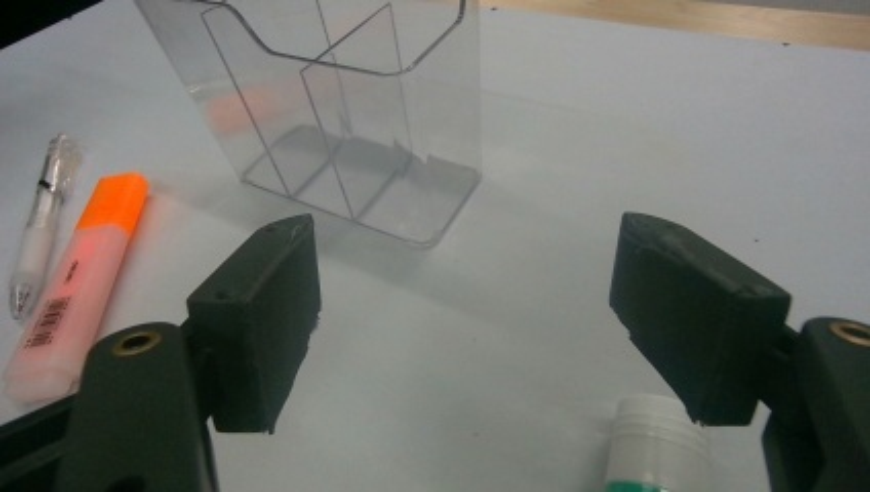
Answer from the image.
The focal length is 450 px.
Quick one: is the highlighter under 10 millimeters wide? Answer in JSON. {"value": false}
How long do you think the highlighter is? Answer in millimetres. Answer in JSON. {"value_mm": 120}
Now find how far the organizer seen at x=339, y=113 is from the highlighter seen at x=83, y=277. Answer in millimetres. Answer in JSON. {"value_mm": 139}
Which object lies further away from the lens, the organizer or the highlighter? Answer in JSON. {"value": "highlighter"}
